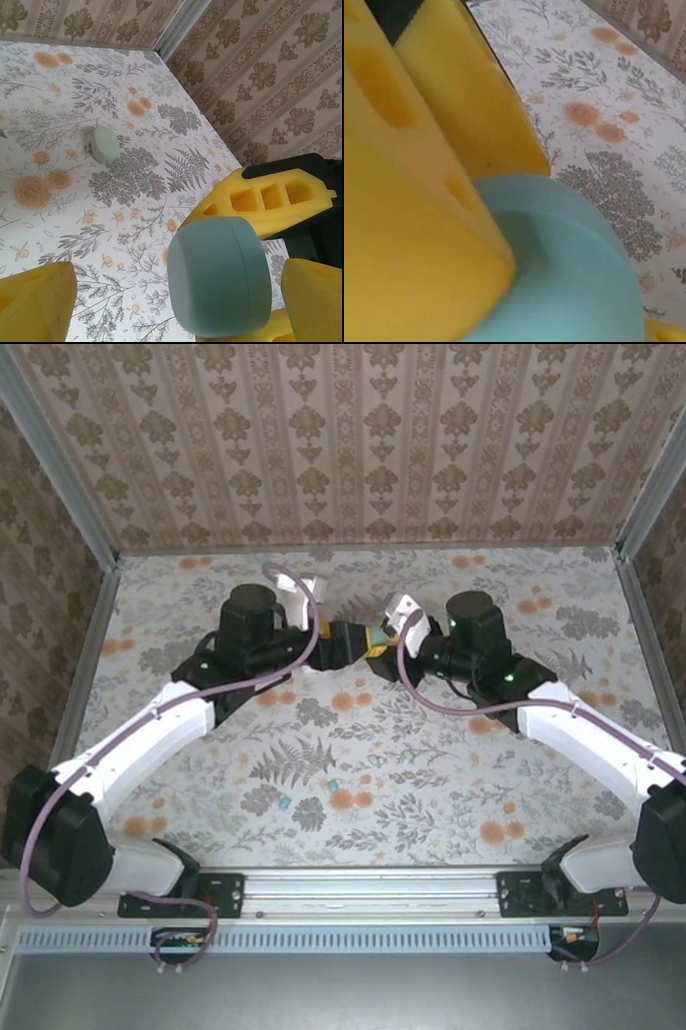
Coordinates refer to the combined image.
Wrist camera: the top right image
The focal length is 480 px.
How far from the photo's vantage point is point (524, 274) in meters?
0.072

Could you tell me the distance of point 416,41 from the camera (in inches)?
4.40

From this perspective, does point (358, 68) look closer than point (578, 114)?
Yes

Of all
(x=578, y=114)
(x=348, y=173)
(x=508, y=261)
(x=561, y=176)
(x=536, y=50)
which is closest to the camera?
(x=348, y=173)

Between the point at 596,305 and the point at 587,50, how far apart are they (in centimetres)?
58.6

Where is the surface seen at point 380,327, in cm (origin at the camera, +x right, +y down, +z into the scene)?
(-1.5, 1.8, 5.4)

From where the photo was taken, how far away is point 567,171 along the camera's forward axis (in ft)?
1.543

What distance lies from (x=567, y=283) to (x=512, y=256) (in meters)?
0.011

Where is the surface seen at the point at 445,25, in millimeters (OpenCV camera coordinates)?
(-17, -36, 116)

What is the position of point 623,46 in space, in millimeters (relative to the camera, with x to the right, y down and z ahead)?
(147, -169, 640)

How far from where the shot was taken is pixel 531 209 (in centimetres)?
7.1

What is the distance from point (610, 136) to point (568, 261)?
45.1 centimetres

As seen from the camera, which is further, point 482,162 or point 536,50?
point 536,50

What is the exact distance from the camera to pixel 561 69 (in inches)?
23.14

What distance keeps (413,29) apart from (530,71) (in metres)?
0.482

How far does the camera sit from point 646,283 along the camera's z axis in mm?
391

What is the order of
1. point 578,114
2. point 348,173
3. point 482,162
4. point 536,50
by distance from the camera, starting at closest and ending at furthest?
point 348,173 < point 482,162 < point 578,114 < point 536,50

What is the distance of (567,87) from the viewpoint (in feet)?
1.853

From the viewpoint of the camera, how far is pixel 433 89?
4.74 inches

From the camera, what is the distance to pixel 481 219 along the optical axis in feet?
0.199

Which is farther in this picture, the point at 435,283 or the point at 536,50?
the point at 536,50

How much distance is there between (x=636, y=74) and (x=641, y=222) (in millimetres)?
237

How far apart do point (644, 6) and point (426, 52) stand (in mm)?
627
